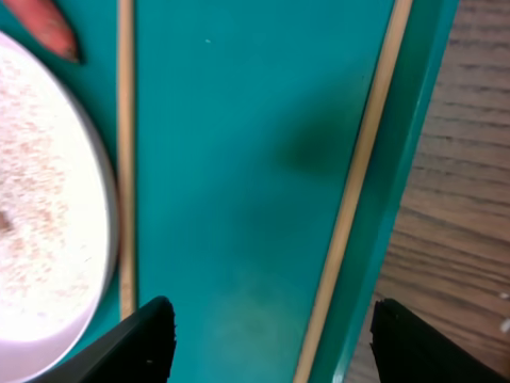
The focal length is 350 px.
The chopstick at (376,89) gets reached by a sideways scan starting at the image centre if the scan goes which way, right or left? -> Right
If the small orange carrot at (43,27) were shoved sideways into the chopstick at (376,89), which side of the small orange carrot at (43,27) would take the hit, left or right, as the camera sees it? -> Right
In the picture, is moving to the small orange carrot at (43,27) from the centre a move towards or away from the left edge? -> Towards
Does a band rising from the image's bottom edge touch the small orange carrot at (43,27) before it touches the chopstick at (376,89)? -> No
